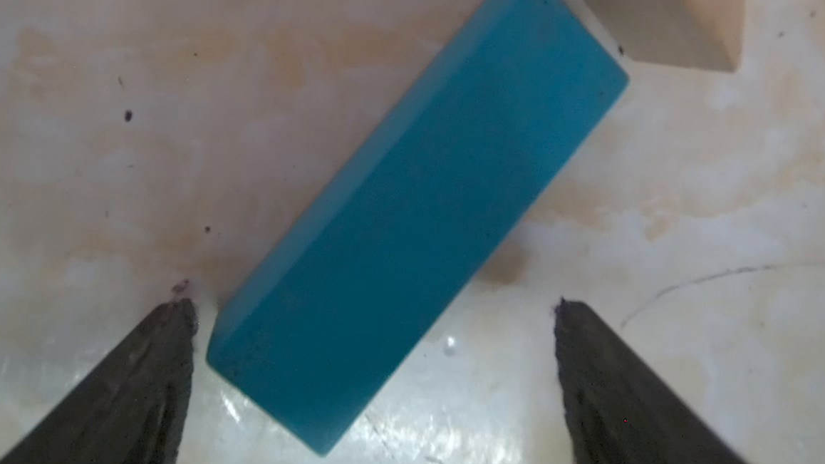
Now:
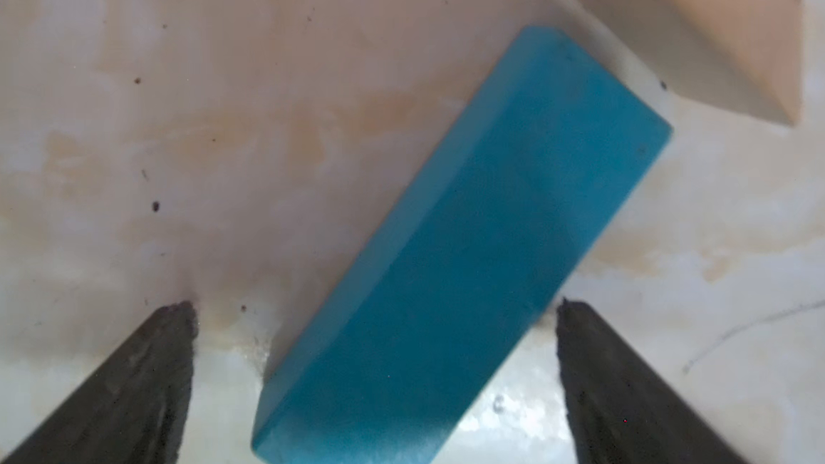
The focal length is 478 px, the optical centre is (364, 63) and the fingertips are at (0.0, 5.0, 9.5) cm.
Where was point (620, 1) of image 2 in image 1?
out of view
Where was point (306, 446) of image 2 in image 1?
[259, 371]
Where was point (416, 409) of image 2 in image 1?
[368, 340]
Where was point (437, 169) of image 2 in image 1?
[412, 100]
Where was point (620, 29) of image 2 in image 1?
out of view
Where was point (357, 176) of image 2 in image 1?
[334, 106]
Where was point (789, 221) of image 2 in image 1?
[721, 189]
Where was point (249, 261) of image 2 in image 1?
[219, 182]
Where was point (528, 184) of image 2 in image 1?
[499, 114]
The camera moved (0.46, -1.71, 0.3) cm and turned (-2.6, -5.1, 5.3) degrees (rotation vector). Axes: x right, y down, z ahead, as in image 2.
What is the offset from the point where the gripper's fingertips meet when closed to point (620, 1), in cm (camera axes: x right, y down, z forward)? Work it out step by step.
In image 1: out of view, so can't triangulate
Estimated depth ≈ 8.1 cm
Right of the camera = (x − centre x) × depth / focal length = (620 − 364) × 8.1 / 478 = 4.3 cm
Down from the camera = (y − centre y) × depth / focal length = (1 − 63) × 8.1 / 478 = -1.1 cm
Offset = (right, down, depth) − fingertips = (4.3, -1.1, 8.1) − (0.0, 5.0, 9.5) = (4.3, -6.1, -1.4) cm
Would closing now pinch that exact spot? no
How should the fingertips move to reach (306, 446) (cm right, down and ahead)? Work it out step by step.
In image 1: (259, 371)
Lens distortion: small
With the camera's turn undone = (259, 371) rotated by (2.6, 5.1, -5.3) degrees = (332, 344)
Parallax in y = 344 − 446 = -102 px
Pixels from centre = 344 − 63 = 281 px
Depth = (focal length × move down − pixels from centre × move ahead) / parallax = (478 × (-1.71) − 281 × 0.3) / (-102) = (-817.38 − 84.3) / (-102) = -901.68 / (-102) = 8.8 cm
Right of the camera ≈ -1.1 cm
Down from the camera ≈ 6.7 cm
Offset = (right, down, depth) − fingertips = (-1.1, 6.7, 8.8) − (0.0, 5.0, 9.5) = (-1.1, 1.7, -0.7) cm
Would closing now pinch that exact spot? maybe
